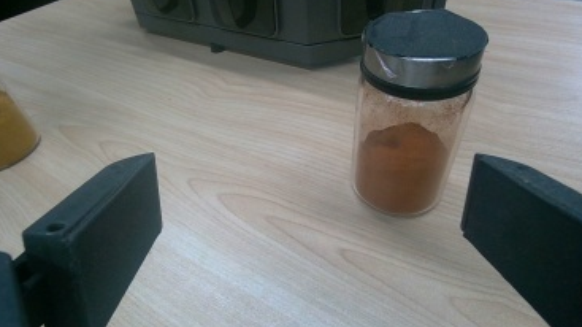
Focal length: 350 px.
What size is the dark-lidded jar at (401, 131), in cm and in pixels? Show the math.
Physical size ≈ 12.3 cm
Endpoints: (382, 210), (432, 9)
Size in pixels = √((432 − 382)² + (210 − 9)²) = 207 px
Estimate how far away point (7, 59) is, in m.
0.445
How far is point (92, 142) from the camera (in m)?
0.304
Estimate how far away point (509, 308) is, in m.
0.178
